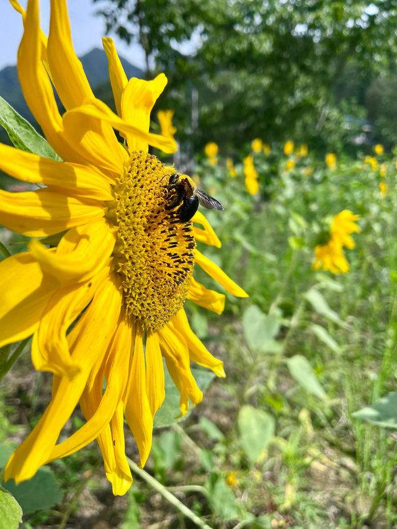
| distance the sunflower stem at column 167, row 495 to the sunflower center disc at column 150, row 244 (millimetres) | 145 |
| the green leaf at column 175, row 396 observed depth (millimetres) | 312 |
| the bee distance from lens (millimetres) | 295 |
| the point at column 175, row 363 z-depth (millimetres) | 292 |
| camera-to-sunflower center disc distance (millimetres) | 275 |
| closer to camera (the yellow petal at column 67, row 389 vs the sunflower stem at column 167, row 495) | yellow petal |
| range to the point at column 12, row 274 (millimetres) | 216 |
